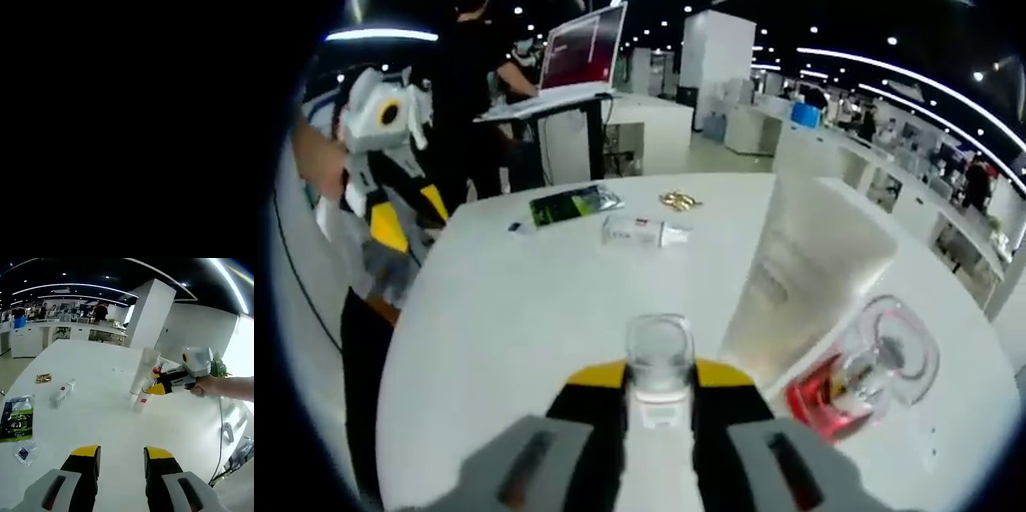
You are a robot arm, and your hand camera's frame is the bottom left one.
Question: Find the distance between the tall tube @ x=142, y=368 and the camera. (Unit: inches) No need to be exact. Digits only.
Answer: 13

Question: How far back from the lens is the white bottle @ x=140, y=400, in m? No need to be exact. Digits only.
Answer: 0.32

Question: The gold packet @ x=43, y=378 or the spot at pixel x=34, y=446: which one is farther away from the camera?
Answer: gold packet @ x=43, y=378

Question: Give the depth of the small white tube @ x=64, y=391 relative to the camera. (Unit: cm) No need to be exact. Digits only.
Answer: 28

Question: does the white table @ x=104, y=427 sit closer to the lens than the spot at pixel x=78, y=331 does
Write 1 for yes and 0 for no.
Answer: 1

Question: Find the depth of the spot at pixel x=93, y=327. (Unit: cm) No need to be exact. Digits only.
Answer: 230

